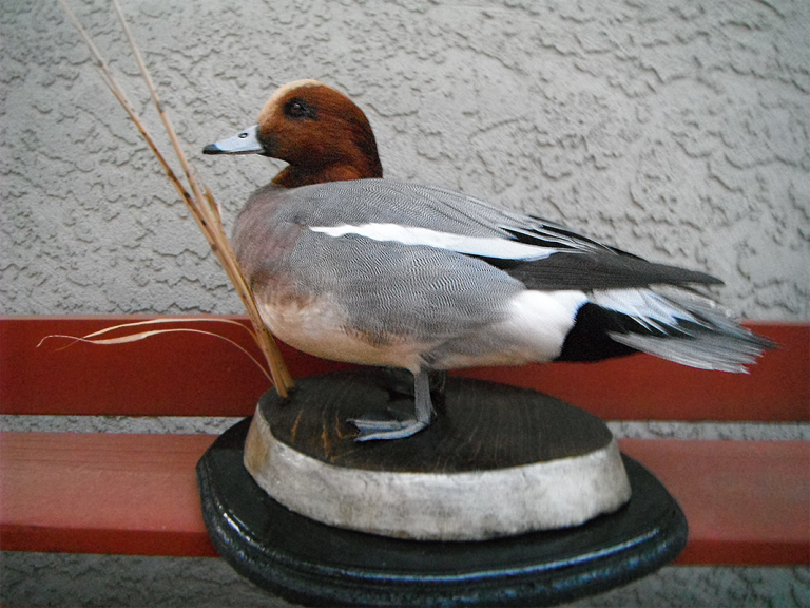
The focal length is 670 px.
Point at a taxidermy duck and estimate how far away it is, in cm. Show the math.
Location: (444, 266)
Edge pixels: (204, 152), (748, 363)
Span in the image = √((748 − 204)² + (363 − 152)²) = 583 px
True span ≈ 37.4 cm
Depth = focal length × true span ÷ span in the image = 670 × 37.4 ÷ 583 = 43.0 cm
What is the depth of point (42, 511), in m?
0.497
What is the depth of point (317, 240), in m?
0.440
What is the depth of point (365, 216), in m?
0.439
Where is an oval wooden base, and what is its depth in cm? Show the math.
Location: (435, 464)
Edge pixels: (245, 449), (624, 474)
Span in the image = √((624 − 245)² + (474 − 449)²) = 380 px
True span ≈ 25.0 cm
Depth = focal length × true span ÷ span in the image = 670 × 25.0 ÷ 380 = 44.1 cm
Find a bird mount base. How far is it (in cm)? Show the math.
Location: (446, 460)
Edge pixels: (201, 486), (682, 515)
Span in the image = √((682 − 201)² + (515 − 486)²) = 482 px
True span ≈ 30.8 cm
Depth = focal length × true span ÷ span in the image = 670 × 30.8 ÷ 482 = 42.8 cm
